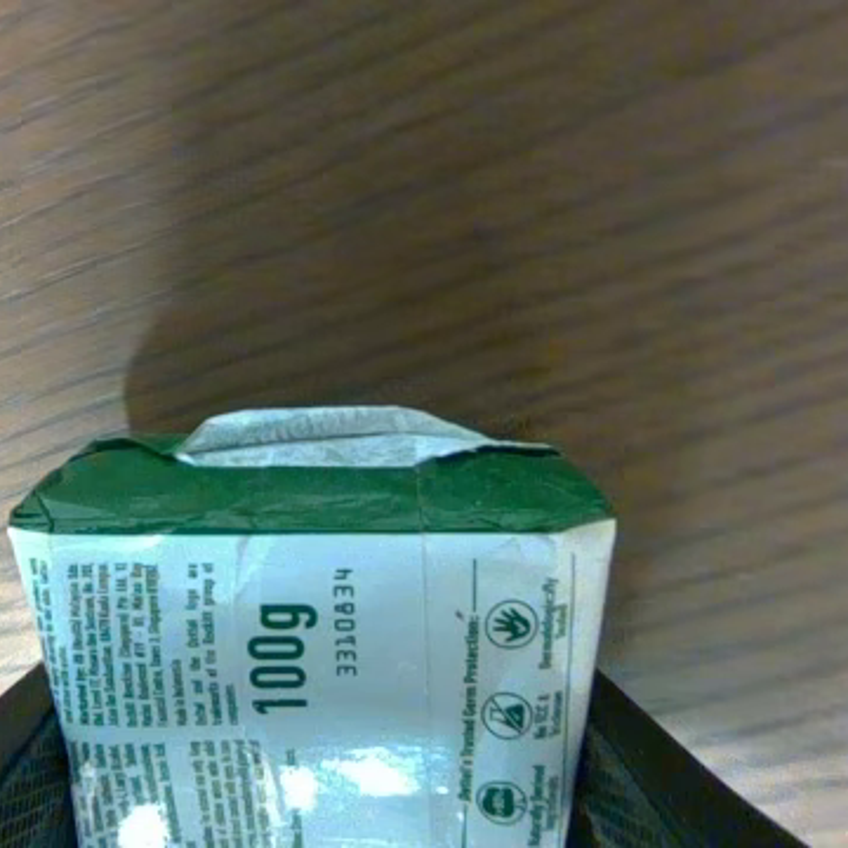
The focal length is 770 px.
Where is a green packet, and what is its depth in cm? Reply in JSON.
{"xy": [314, 573], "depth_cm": 6.5}
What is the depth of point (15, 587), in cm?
10.6
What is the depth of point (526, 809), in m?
0.070
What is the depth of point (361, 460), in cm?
7.7
